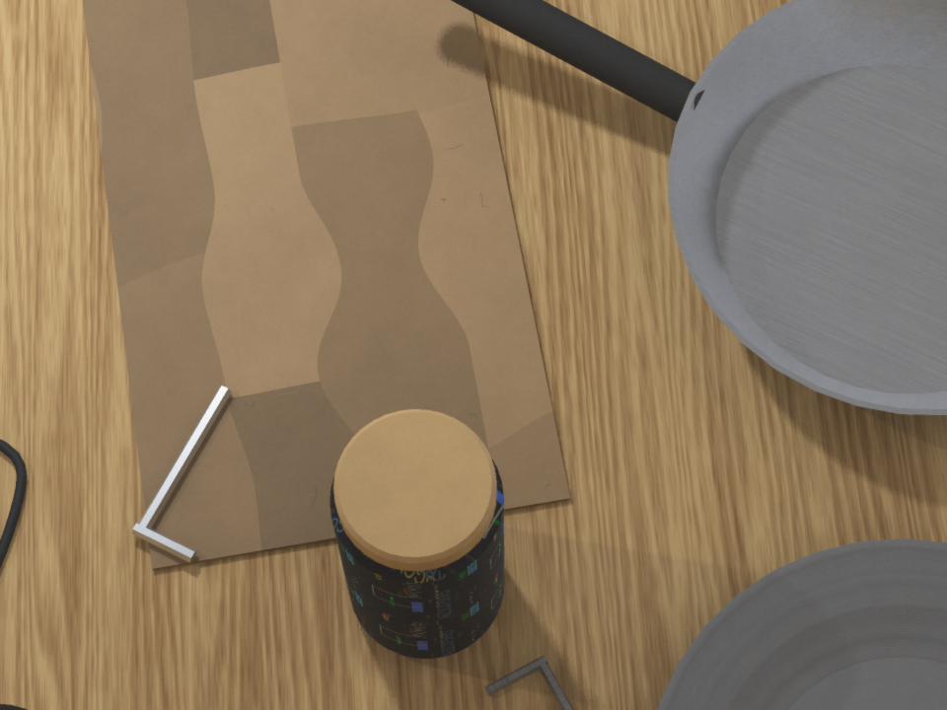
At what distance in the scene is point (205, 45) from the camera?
1.190 meters

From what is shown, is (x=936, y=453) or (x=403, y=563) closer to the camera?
(x=403, y=563)

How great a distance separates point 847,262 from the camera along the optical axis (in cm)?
113.5

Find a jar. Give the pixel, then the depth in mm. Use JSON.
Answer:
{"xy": [420, 532], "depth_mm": 928}

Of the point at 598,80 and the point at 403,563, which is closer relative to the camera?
the point at 403,563

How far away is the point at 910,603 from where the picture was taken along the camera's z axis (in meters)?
1.058

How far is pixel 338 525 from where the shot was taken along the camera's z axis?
94.9cm

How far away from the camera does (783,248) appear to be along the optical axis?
1.138 metres

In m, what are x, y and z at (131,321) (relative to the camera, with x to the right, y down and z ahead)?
(-0.172, -0.017, 1.129)

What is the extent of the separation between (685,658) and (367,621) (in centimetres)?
14.8

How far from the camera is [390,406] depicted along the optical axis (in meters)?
1.110

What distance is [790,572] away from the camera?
1.054 meters

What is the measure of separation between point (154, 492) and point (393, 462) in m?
0.197

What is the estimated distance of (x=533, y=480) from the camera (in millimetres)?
1094

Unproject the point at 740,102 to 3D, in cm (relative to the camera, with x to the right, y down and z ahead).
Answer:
(13.7, -13.0, 115.5)

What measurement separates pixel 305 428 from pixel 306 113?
0.576 ft

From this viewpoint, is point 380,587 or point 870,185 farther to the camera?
point 870,185

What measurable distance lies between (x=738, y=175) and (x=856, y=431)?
0.149 m
